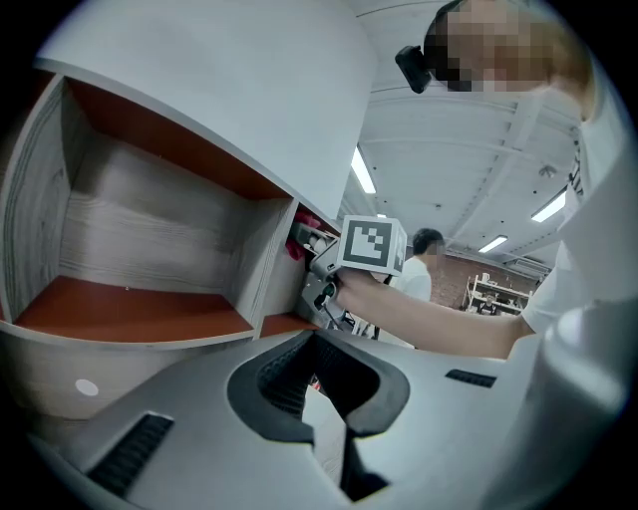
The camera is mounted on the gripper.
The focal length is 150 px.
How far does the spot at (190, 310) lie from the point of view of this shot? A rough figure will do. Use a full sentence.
The photo places the spot at (190, 310) at a depth of 18 cm.

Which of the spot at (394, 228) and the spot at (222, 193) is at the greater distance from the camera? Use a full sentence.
In terms of distance to the camera, between the spot at (394, 228) and the spot at (222, 193) the larger belongs to the spot at (222, 193).

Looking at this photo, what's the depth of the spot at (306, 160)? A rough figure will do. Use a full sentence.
In camera coordinates, the spot at (306, 160) has a depth of 39 cm.

